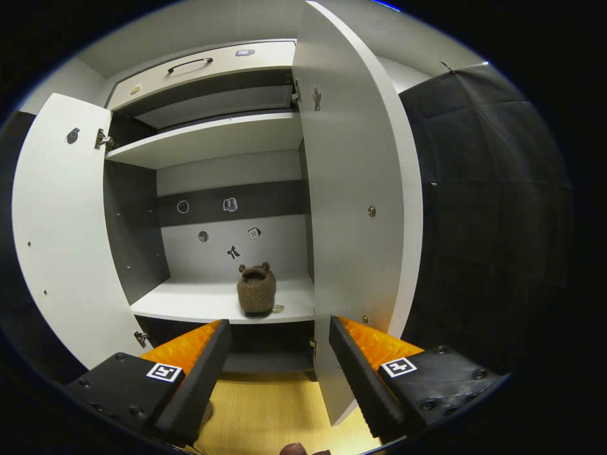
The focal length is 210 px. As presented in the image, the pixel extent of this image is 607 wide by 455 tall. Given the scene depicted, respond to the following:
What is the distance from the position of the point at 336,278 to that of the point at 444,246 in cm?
90.7

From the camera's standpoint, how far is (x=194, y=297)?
0.468 m

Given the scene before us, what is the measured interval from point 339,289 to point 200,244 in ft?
1.857

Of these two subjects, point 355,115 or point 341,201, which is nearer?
point 355,115

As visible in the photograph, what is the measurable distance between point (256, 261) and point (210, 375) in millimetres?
605

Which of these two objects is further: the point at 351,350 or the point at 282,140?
the point at 282,140

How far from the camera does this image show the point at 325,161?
0.234 m

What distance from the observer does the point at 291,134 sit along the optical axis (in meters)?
0.455

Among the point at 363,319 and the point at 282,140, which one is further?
the point at 282,140

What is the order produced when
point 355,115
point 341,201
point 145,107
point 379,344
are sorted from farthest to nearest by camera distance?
point 145,107
point 341,201
point 355,115
point 379,344

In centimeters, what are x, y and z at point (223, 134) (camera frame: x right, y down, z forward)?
(-17.3, -24.3, 38.8)

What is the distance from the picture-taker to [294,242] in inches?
26.59

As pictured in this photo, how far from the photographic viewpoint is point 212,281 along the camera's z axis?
598 mm

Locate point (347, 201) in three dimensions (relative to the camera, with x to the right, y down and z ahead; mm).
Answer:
(42, -28, 189)

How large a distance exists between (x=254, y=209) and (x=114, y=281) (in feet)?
1.608

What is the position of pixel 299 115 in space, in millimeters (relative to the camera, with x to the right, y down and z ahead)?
(0, -252, 348)

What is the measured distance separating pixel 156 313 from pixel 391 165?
54.7 centimetres

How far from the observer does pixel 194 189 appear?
607 mm

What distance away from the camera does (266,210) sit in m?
0.652

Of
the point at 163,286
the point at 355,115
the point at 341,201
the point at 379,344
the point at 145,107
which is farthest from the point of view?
the point at 163,286

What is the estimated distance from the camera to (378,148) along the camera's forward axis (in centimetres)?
12.0

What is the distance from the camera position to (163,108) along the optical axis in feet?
1.225

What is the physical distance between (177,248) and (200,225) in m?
0.136
